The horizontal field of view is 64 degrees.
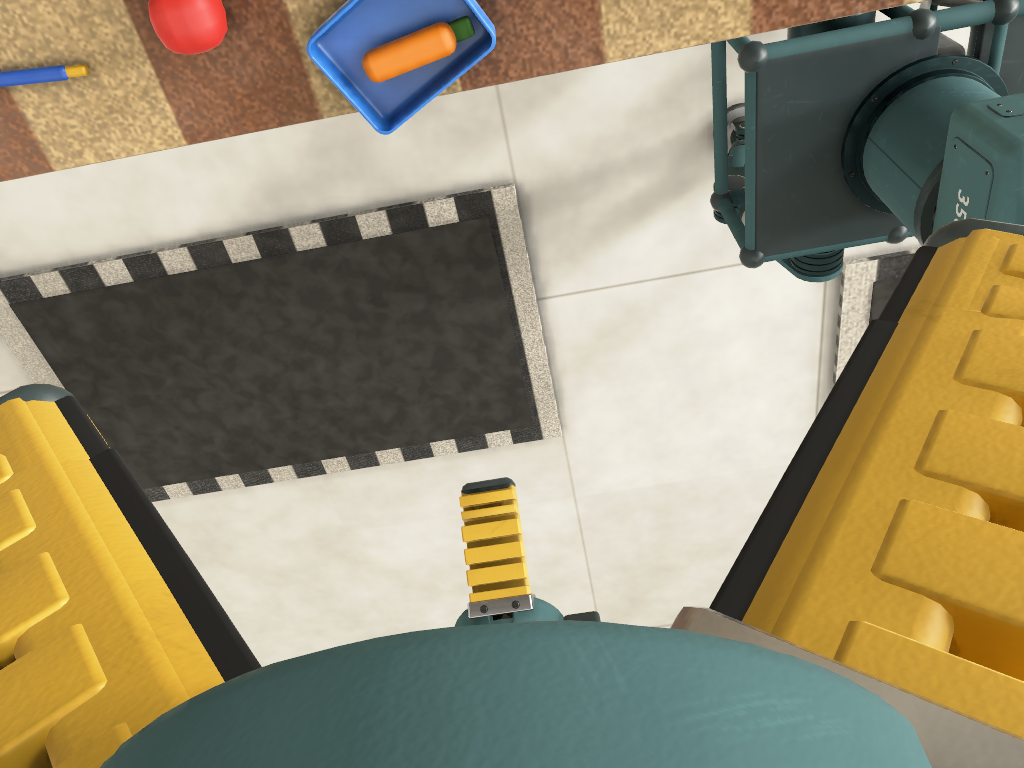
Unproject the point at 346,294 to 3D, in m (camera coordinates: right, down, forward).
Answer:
(-0.335, -0.181, 1.647)

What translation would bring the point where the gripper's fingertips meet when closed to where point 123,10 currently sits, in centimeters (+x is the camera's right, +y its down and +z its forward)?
(-29.1, -28.3, 49.5)

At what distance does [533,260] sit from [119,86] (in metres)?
1.059

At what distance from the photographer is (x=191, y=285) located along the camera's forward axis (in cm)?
162.0

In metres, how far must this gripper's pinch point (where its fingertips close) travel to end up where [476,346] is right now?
1.623

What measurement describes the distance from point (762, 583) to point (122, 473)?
0.072 meters

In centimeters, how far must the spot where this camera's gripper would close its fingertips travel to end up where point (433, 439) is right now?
179.1

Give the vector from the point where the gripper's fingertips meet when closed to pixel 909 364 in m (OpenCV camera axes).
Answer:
(0.042, -0.003, -0.036)

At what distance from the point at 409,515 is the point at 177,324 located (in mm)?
750

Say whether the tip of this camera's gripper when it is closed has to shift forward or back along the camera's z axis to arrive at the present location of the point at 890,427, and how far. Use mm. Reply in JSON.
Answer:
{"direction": "back", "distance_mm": 42}

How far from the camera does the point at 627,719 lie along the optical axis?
0.042 metres

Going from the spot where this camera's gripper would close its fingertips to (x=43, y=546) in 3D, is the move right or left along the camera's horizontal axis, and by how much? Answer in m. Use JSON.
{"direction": "left", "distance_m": 0.046}

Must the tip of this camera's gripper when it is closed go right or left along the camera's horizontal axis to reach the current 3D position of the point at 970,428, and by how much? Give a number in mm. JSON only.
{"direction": "right", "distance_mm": 43}

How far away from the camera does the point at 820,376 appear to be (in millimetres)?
1858

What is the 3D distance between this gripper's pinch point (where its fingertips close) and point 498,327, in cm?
159.7

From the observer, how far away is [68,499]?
9.0 centimetres

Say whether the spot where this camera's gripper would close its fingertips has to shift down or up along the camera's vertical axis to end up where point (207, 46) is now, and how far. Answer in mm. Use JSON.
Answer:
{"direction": "up", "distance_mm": 247}

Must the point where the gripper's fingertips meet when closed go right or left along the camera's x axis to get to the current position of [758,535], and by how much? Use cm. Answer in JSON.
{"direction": "right", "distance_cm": 2.4}

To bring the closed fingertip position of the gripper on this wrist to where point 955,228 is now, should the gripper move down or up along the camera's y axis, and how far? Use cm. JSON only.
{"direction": "up", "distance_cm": 2.0}

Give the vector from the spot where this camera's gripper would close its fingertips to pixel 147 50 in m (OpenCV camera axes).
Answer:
(-0.281, -0.260, 0.514)
